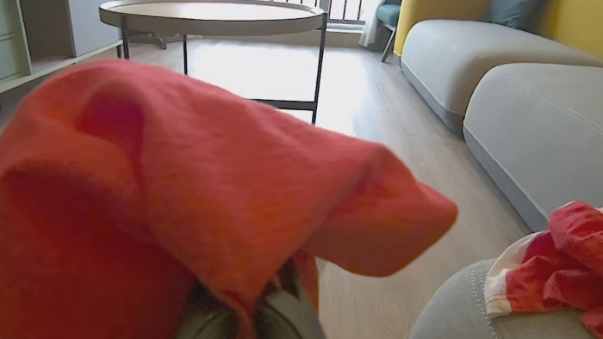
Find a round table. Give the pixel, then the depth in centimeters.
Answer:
(211, 16), 129.7 centimeters

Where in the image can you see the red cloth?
(176,202)

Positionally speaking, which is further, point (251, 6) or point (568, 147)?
point (251, 6)

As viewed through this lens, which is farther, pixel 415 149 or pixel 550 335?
pixel 415 149

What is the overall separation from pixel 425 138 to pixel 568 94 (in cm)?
66.4

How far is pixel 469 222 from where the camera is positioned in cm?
120.9

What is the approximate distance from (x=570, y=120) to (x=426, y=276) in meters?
0.468

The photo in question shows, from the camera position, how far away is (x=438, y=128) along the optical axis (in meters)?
1.869

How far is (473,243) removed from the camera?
111.8cm

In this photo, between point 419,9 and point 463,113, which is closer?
point 463,113

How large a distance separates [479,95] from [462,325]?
49.86 inches

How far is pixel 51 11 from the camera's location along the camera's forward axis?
1861 mm

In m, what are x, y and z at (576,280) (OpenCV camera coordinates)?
(0.221, 0.090, 0.375)

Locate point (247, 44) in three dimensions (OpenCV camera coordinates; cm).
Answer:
(-42.7, -99.4, 336.8)

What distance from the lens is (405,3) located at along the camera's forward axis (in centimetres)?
279.1

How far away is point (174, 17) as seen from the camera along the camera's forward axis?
1218mm

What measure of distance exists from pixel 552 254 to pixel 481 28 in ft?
6.665

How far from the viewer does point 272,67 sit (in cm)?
270.4

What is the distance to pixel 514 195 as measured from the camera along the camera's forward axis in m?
1.210
